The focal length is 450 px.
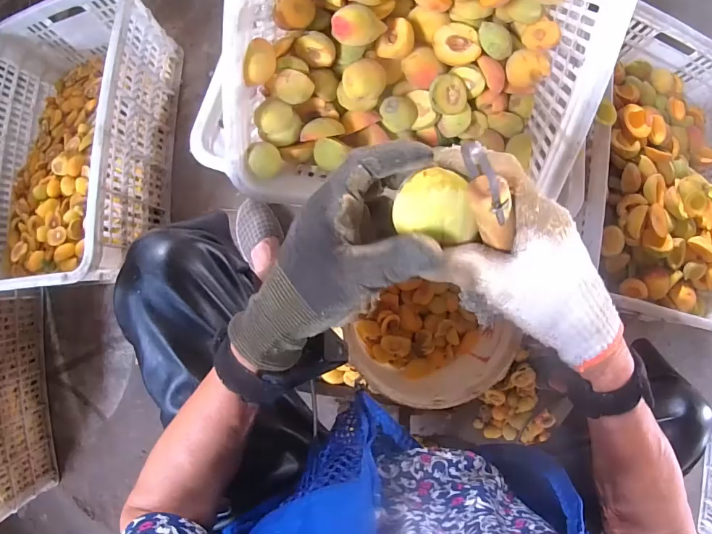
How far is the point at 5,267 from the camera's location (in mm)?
686

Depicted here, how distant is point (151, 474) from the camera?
0.954 ft

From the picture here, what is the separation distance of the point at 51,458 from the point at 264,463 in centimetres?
78.4

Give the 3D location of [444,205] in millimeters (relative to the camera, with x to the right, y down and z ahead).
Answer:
(50, -36, 253)

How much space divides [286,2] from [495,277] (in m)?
0.39

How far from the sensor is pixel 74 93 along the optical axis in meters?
0.79

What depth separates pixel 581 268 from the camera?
241 mm

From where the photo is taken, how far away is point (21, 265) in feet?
2.30

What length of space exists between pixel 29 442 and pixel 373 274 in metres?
0.95

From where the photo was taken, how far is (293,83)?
44.4cm

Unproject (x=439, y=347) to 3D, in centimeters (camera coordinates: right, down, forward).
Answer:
(14.0, 13.5, 73.4)

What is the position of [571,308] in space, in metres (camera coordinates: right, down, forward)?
(0.126, 0.022, 0.240)

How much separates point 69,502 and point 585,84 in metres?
1.29

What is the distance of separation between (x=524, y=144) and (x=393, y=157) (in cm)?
32.9

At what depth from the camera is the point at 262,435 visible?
383 mm

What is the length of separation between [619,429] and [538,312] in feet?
0.38

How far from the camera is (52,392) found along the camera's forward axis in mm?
810

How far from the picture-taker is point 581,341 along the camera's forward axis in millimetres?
244
